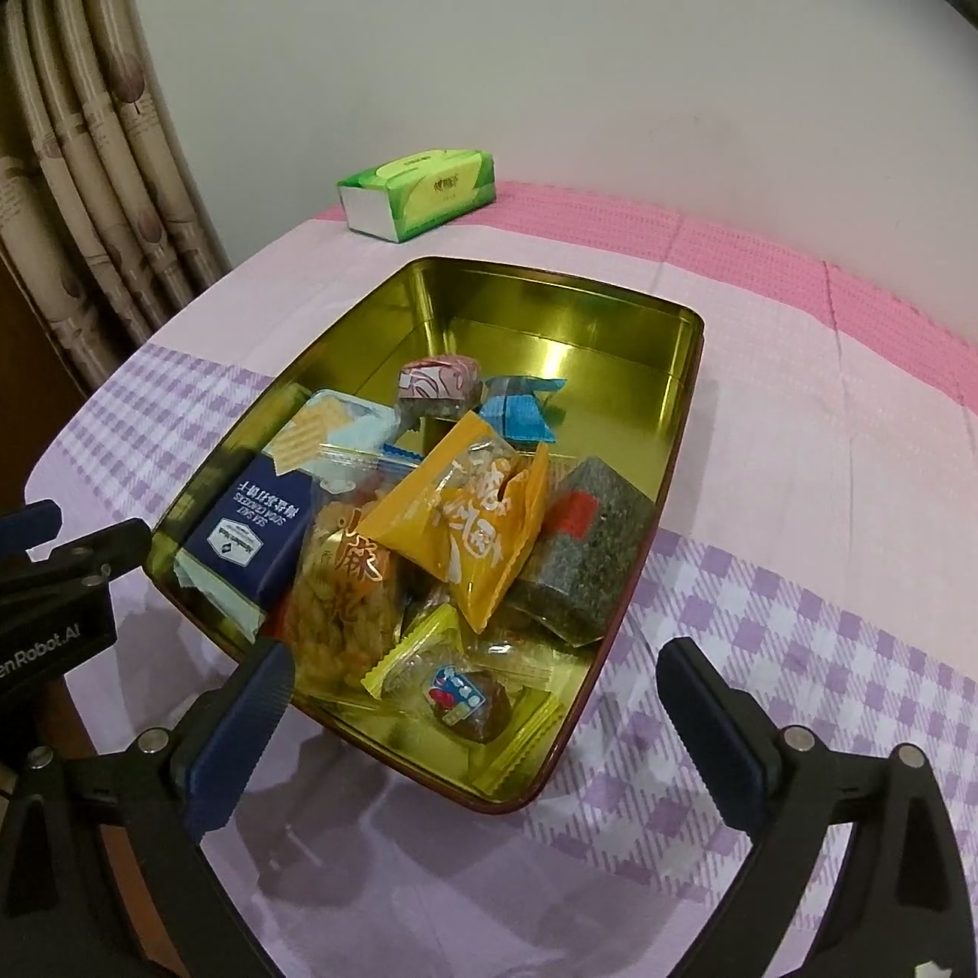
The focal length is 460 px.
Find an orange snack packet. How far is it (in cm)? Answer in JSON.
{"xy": [467, 514], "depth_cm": 13.6}
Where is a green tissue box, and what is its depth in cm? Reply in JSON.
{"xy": [396, 201], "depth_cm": 32.2}
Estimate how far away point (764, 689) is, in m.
0.133
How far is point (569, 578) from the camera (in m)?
0.136
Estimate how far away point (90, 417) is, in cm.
27.7
